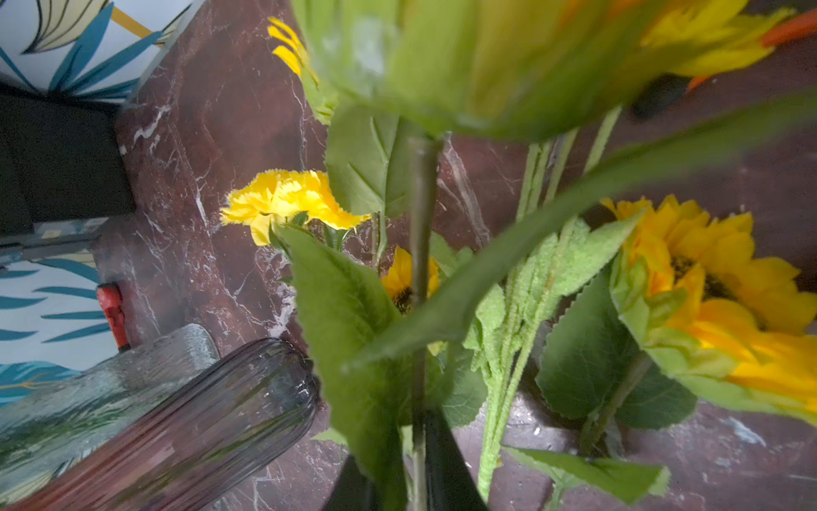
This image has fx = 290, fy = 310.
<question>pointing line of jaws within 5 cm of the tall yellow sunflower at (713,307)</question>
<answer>no</answer>
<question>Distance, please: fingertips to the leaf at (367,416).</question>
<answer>approx. 3.3 cm</answer>
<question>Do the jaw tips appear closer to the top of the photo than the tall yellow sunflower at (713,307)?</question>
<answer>no</answer>
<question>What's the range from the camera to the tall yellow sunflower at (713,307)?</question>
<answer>approx. 8.2 cm</answer>
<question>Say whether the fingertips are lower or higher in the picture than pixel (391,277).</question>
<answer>lower</answer>
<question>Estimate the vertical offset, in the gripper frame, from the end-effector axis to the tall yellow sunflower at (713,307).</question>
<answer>3.8 cm up</answer>
